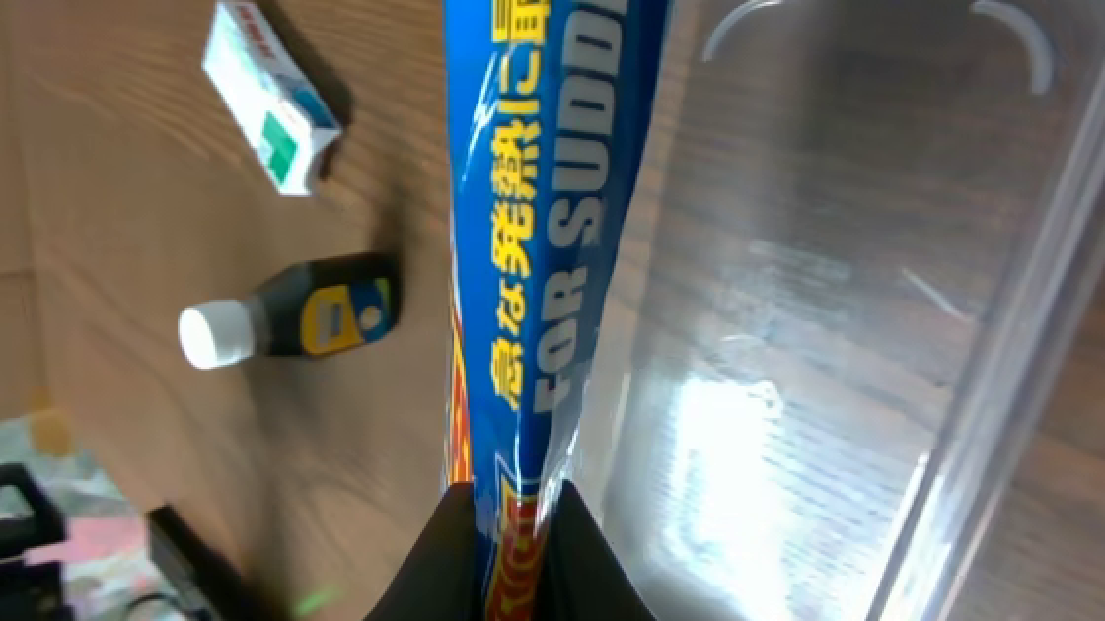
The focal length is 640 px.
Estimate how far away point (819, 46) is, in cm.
20.9
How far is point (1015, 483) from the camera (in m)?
0.198
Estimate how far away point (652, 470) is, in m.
0.281
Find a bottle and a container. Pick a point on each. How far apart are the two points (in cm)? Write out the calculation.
Bottle: at (322, 310), depth: about 32.3 cm
Container: at (896, 152), depth: about 20.1 cm
Difference in the image plane: about 22.4 cm
Depth difference = 32.3 - 20.1 = 12.2 cm
Total distance = sqrt(difference in the image plane^2 + depth difference^2) = sqrt(22.4^2 + 12.2^2) = 25.5 cm
